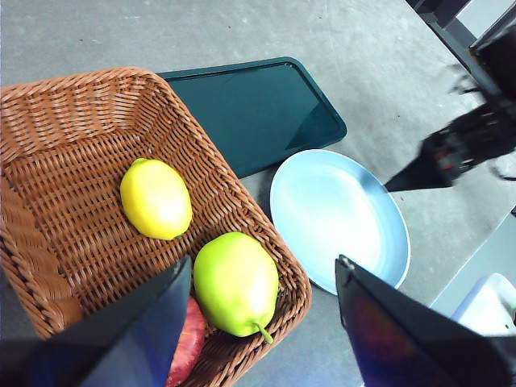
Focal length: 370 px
**pointing at the wicker basket seen at (65,121): required horizontal and vertical move
a: left 18cm, up 2cm
b: right 18cm, up 2cm**
a: left 18cm, up 2cm

**Follow the gripper's pointing line: does it get within 3cm of the tray seen at (251,109)?
a: No
b: Yes**
b: Yes

**I need the distance between the fingertips and the green pear-like fruit seen at (235,282).
a: 15cm
b: 5cm
c: 9cm**
a: 15cm

**how far left-right is the lemon seen at (155,197) relative to the hand
a: right 9cm
b: left 9cm**
b: left 9cm

